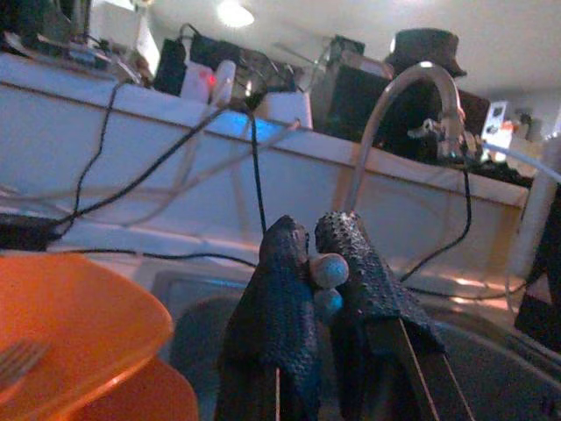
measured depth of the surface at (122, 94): 46 cm
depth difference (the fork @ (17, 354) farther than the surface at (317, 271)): 16 cm
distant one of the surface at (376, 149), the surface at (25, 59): The surface at (376, 149)
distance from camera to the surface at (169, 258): 50 cm
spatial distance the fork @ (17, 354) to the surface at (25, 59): 37 cm
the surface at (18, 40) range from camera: 40 cm
